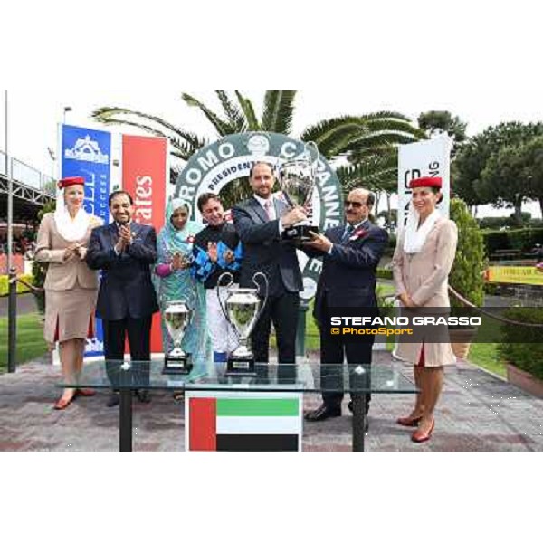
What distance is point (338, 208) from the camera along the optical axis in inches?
167

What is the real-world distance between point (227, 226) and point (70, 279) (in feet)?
3.18

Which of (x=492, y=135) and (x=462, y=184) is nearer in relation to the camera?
(x=492, y=135)

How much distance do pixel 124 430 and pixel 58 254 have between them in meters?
1.37

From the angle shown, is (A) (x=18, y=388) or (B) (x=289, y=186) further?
(A) (x=18, y=388)

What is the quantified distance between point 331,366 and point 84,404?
1801 mm

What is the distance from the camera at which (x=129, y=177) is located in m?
4.79

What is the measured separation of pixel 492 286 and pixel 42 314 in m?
5.22

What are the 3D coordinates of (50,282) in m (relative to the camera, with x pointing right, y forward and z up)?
(-1.26, 3.93, -0.06)

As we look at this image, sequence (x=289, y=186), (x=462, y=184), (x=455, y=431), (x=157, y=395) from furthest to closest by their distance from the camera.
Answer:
(x=462, y=184) > (x=157, y=395) > (x=455, y=431) > (x=289, y=186)

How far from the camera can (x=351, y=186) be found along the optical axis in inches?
271

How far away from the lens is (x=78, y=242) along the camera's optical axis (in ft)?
12.7

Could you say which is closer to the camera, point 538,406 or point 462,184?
point 538,406

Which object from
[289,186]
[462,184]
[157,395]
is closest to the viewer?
[289,186]

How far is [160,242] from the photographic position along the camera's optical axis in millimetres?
3975

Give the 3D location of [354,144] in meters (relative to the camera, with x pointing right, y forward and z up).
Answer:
(0.84, 6.99, 1.29)

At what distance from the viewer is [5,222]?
1265 cm

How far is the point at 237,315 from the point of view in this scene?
2.85 metres

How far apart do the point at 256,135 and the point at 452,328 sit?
5.38ft

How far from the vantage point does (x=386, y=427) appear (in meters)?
3.74

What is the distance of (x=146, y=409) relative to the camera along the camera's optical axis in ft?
13.3

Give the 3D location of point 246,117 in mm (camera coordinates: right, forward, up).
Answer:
(-255, 7035, 1578)

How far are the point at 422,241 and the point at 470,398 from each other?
1557mm
